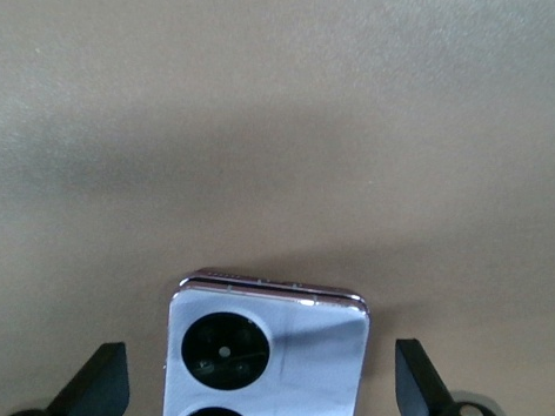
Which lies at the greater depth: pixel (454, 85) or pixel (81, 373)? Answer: Pixel (454, 85) is further.
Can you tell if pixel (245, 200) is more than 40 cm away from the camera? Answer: Nope
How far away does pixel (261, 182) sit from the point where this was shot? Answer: It's about 17 cm away.
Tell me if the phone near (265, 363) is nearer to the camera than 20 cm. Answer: Yep
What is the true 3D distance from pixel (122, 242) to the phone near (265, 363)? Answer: I get 7 cm.
